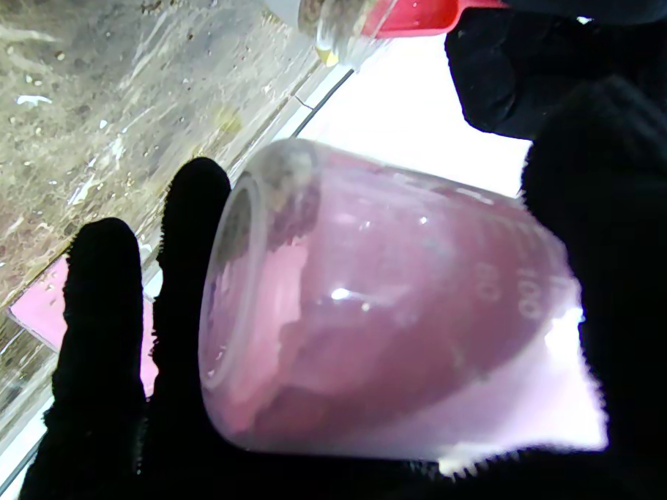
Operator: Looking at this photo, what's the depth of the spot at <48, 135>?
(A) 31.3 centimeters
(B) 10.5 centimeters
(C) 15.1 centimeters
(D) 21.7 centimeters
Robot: C
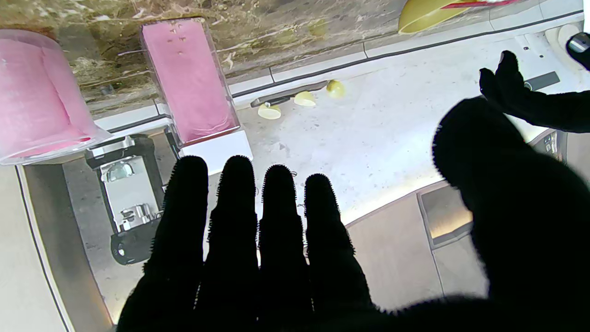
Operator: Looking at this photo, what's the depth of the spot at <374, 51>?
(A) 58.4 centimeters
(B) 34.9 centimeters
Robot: A
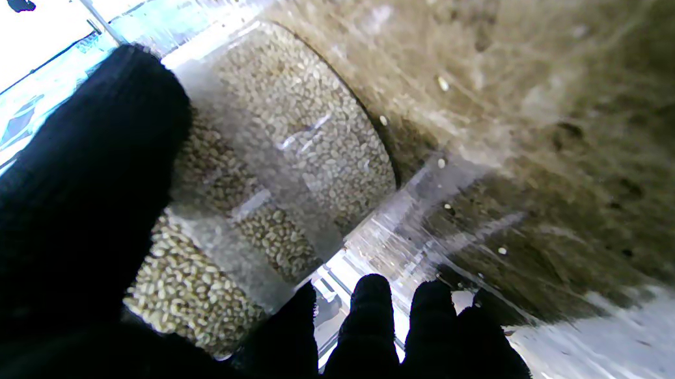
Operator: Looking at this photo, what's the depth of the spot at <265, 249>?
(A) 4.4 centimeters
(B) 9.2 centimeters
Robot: B
